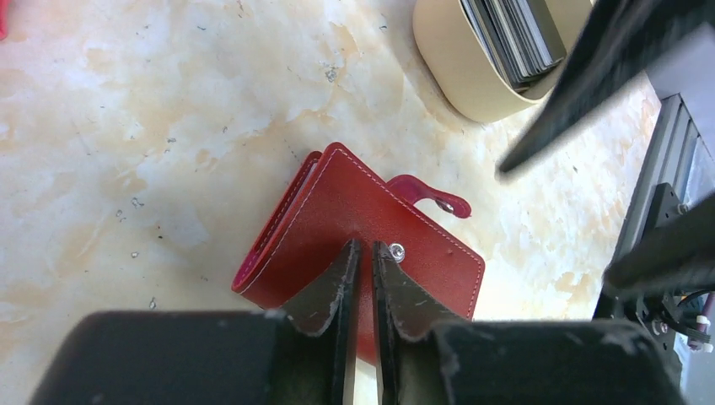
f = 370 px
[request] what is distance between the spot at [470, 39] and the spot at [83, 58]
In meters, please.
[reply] Approx. 0.182 meters
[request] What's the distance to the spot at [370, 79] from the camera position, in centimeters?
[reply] Approx. 21.2 centimeters
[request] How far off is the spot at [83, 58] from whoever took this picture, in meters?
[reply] Approx. 0.135 meters
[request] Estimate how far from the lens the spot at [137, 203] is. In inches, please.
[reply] Approx. 5.3 inches
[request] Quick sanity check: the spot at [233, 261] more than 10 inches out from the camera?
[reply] No
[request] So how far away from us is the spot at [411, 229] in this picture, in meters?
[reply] Approx. 0.166 meters
